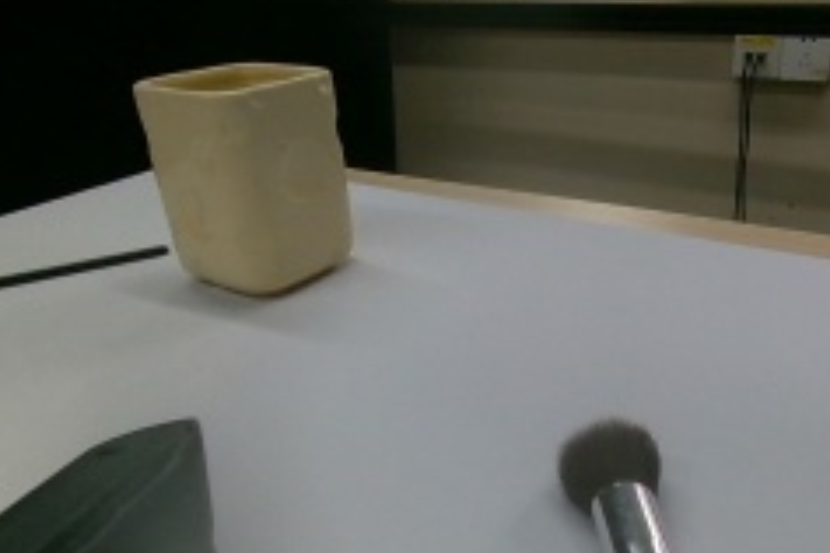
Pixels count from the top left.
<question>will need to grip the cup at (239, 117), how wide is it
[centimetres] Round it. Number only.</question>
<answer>10</answer>
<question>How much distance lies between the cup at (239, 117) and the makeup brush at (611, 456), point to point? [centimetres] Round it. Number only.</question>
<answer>26</answer>
